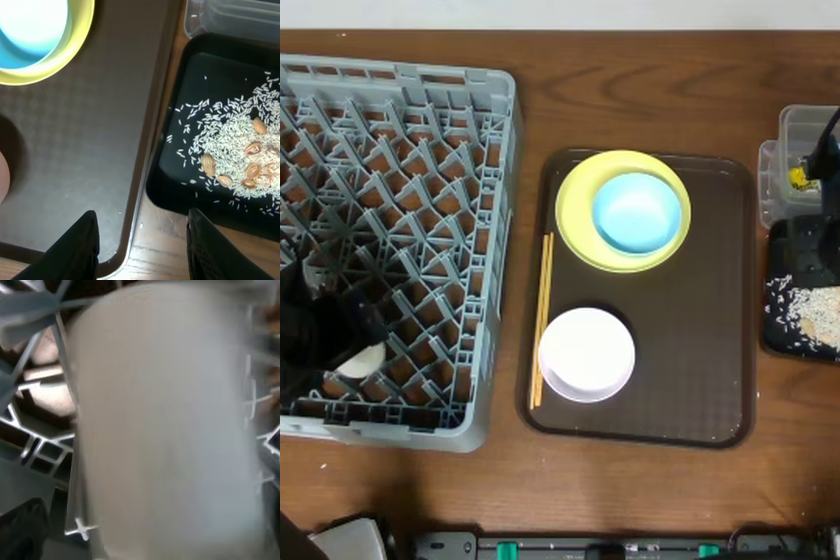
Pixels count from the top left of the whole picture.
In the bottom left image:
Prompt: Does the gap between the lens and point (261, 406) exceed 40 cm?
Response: Nope

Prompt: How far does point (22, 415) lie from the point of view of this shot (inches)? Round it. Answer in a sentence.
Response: Measured from the camera, point (22, 415) is 7 in away.

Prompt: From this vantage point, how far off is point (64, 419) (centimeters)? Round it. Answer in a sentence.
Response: From where the picture was taken, point (64, 419) is about 17 cm away.

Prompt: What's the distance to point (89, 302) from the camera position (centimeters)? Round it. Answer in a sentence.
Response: The camera sees point (89, 302) at a depth of 13 cm.

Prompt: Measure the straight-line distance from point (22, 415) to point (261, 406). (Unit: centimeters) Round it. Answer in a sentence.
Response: The 3D distance between point (22, 415) and point (261, 406) comes to 17 cm.

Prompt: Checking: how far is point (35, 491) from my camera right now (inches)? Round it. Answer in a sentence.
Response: The camera sees point (35, 491) at a depth of 6 in.

